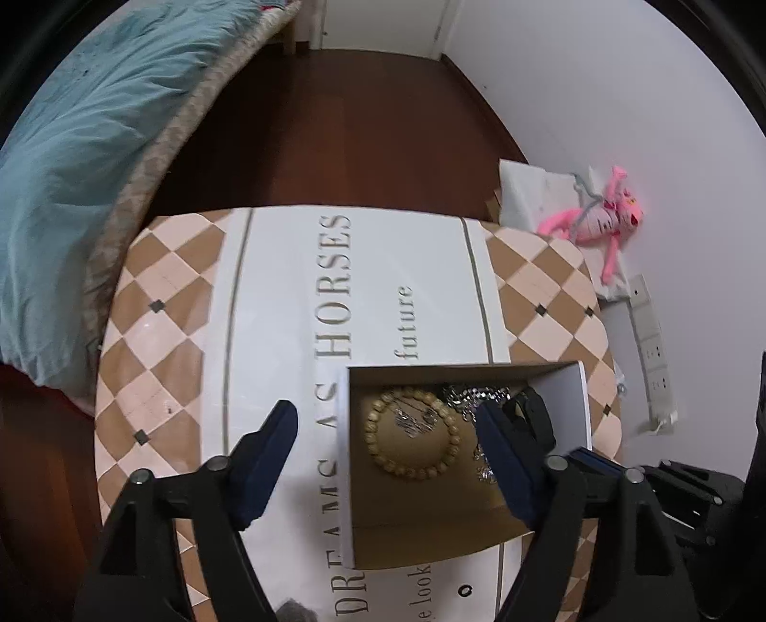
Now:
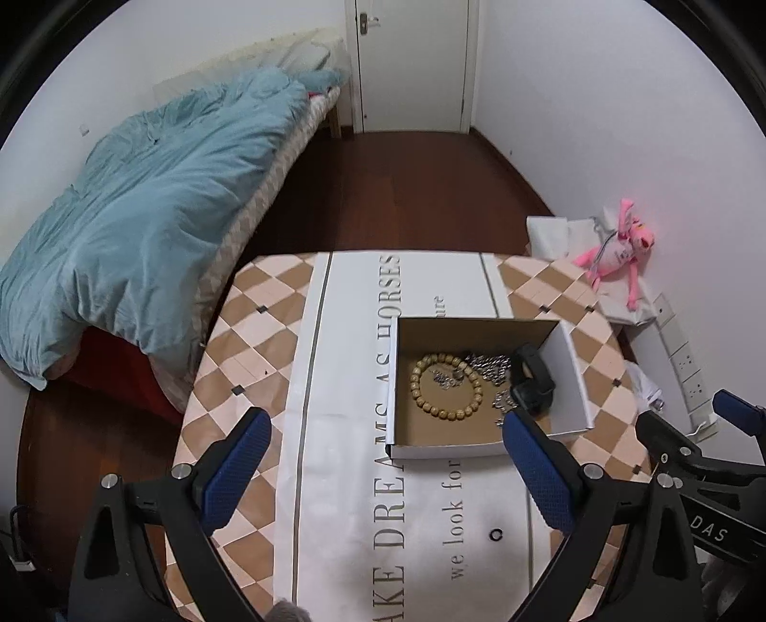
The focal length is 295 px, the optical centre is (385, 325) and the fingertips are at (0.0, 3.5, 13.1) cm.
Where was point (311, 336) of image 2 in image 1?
[222, 352]
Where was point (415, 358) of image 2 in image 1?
[371, 393]
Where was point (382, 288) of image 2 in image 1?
[323, 270]
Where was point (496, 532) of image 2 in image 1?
[465, 588]
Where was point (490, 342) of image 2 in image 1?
[477, 376]
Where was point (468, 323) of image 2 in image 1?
[457, 365]
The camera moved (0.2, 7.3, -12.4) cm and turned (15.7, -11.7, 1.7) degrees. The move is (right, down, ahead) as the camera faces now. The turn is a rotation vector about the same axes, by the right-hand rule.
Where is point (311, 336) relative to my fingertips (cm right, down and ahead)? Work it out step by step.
Same point in image 1: (222, 352)
Lens distortion: large, but it has little effect on this depth
Without the rotation = (222, 352) rotated by (-15.7, 11.7, -1.7) degrees = (288, 436)
Disparity in y = 436 - 336 = 100 px
Pixels from centre = 436 - 325 = 111 px
Depth = (focal length * move down - pixels from centre * move ahead) / disparity = (295 * 7.3 - 111 * (-12.4)) / 100 = (2153.5 - (-1376.4)) / 100 = 3529.9 / 100 = 35.3 cm
Right of the camera: about -9.1 cm
Down from the camera: about 1.4 cm
From the fingertips = (right, down, depth) - fingertips = (-9.1, 1.4, 35.3) - (0.0, 3.5, 13.1) = (-9.1, -2.1, 22.2) cm
Between the fingers? no
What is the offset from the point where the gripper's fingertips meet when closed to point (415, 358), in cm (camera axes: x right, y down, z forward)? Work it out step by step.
Same point in image 1: (371, 393)
Lens distortion: small
Without the rotation = (371, 393) rotated by (-15.7, 11.7, -1.7) degrees = (437, 488)
Disparity in y = 488 - 358 = 130 px
Pixels from centre = 488 - 325 = 163 px
Depth = (focal length * move down - pixels from centre * move ahead) / disparity = (295 * 7.3 - 163 * (-12.4)) / 130 = (2153.5 - (-2021.2)) / 130 = 4174.7 / 130 = 32.1 cm
Right of the camera = (x - centre x) * depth / focal length = (415 - 385) * 32.1 / 295 = 3.3 cm
Down from the camera = (y - centre y) * depth / focal length = (358 - 325) * 32.1 / 295 = 3.6 cm
From the fingertips = (right, down, depth) - fingertips = (3.3, 3.6, 32.1) - (0.0, 3.5, 13.1) = (3.3, 0.1, 19.0) cm
Between the fingers? no
